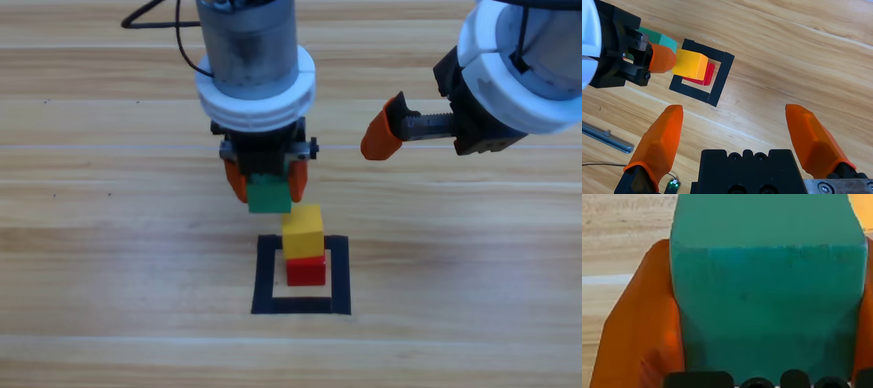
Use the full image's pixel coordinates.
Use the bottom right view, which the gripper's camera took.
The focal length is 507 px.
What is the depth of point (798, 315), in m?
0.110
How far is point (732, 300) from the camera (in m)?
0.108
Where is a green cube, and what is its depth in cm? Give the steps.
Location: (765, 262)
Endpoints: (673, 276), (866, 270)
Apparent size = sqrt((866 - 673)**2 + (276 - 270)**2) = 193 px
Real size ~ 4.0 cm
Distance = focal length * real size / apparent size = 507 * 4.0 / 193 = 10.5 cm
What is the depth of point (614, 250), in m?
0.274
